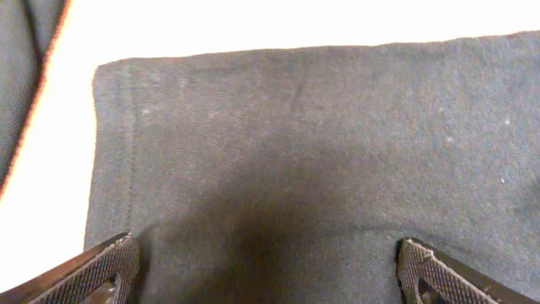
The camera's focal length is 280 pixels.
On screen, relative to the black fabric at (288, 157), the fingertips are lower.
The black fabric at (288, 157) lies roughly 4.0 cm from the fingertips.
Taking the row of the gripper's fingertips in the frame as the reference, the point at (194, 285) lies below it.
